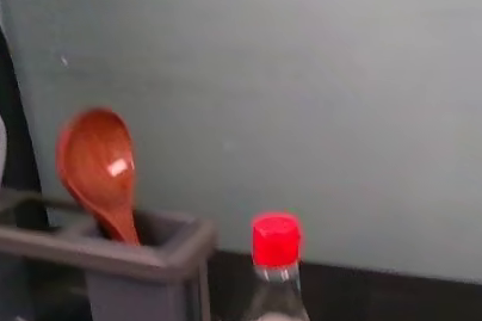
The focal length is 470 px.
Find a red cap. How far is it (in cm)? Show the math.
Pixel: (275, 229)
Opposite edges: (277, 213), (277, 266)
Span in pixels = 266 - 213 = 53 px
Physical span ≈ 3.3 cm
Depth = focal length * physical span / span in pixels = 470 * 3.3 / 53 = 29.3 cm
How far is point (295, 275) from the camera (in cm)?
29.8
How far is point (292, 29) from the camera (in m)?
0.77
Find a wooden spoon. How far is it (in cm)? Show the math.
Pixel: (94, 146)
Opposite edges: (91, 110), (99, 222)
Span in pixels = sqrt((99 - 91)^2 + (222 - 110)^2) = 112 px
Physical span ≈ 7.1 cm
Depth = focal length * physical span / span in pixels = 470 * 7.1 / 112 = 29.8 cm
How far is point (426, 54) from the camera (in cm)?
74.7
